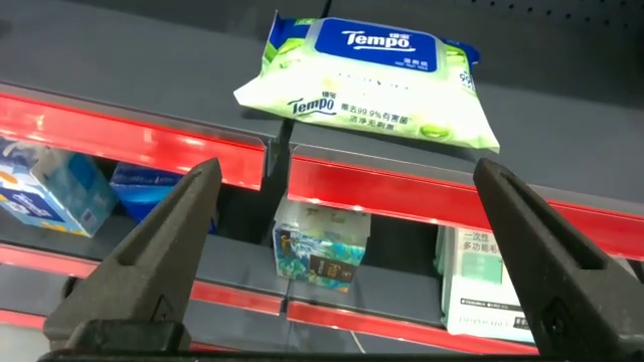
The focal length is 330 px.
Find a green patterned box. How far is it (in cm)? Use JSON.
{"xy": [320, 234], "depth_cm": 45.7}
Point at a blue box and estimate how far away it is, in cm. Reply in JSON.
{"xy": [56, 194], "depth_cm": 52.5}
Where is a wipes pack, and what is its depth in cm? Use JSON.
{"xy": [360, 75], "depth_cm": 24.5}
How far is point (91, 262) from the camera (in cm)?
62.4
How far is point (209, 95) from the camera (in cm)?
29.0
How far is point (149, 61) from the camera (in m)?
0.309
